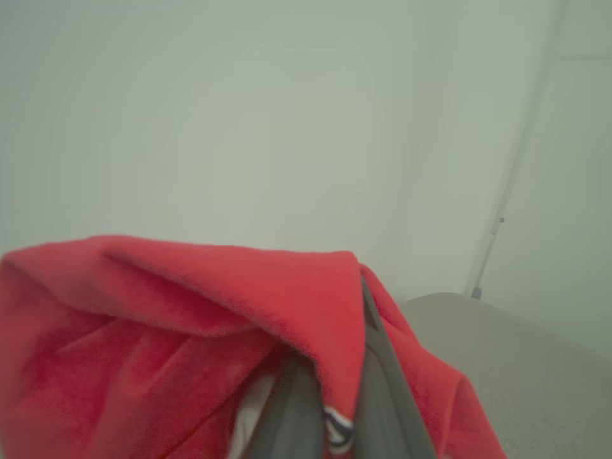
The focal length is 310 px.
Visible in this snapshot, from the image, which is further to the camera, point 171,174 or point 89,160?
point 171,174

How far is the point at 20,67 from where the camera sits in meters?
0.34

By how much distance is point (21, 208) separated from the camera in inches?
14.65

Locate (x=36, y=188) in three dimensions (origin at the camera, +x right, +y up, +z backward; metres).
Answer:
(-0.301, 0.045, -0.375)

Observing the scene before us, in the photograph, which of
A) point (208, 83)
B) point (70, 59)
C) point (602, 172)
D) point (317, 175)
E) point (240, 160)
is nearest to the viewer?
point (70, 59)

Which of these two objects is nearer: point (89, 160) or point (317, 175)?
point (89, 160)

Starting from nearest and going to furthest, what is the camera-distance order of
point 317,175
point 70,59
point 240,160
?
point 70,59 < point 240,160 < point 317,175

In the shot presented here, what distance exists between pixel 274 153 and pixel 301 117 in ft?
0.25

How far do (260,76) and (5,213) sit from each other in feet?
1.16

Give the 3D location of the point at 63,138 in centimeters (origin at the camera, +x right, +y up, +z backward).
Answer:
(-26.9, 10.1, -37.7)

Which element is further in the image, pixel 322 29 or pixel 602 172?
pixel 602 172

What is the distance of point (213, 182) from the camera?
19.55 inches

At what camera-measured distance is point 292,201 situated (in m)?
0.59

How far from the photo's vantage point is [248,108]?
1.601 ft

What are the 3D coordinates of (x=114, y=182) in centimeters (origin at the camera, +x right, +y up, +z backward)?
(-24.0, 5.8, -42.1)

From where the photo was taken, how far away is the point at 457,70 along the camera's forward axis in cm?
74.5

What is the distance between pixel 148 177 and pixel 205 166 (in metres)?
0.08

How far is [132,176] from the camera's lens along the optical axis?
43.1 centimetres

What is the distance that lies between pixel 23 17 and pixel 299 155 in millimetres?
364

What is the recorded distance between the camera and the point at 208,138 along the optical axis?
47.0 centimetres

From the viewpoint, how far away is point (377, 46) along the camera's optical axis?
1.908ft

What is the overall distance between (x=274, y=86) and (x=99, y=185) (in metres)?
0.28

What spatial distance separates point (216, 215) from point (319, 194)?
0.657 feet
